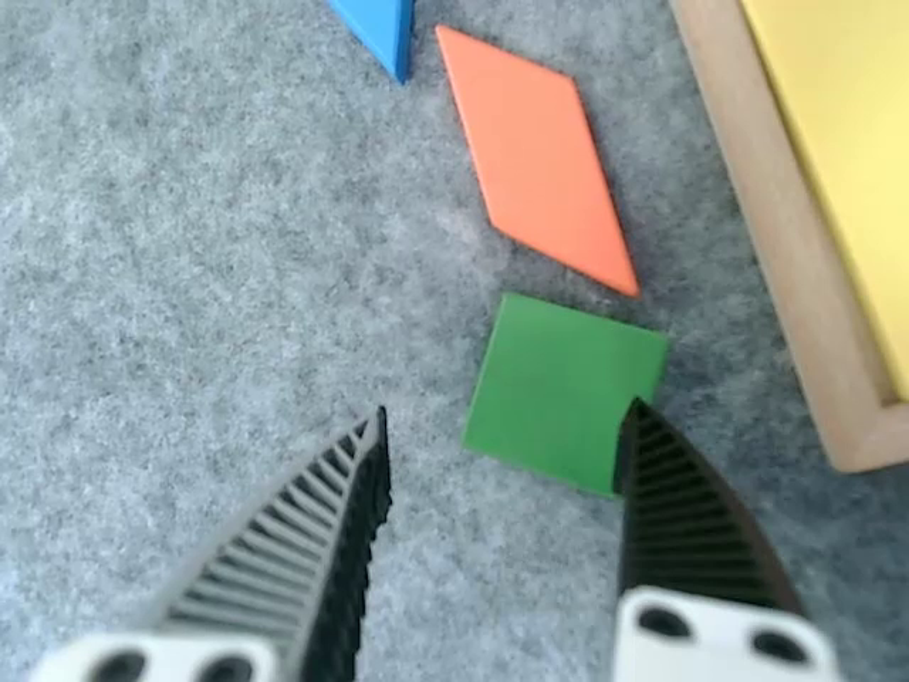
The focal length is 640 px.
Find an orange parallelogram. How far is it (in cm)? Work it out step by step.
Location: (539, 158)
Edges: (478, 179), (593, 143)
Apparent size = √((593 − 478)² + (179 − 143)²) = 121 px
True size ≈ 2.5 cm
Distance = focal length × true size ÷ apparent size = 640 × 2.5 ÷ 121 = 13.2 cm
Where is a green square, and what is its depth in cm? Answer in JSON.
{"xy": [564, 394], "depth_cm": 13.4}
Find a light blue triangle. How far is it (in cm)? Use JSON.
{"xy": [377, 22], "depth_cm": 14.9}
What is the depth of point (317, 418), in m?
0.160
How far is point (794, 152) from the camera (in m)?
0.126
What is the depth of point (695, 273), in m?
0.137
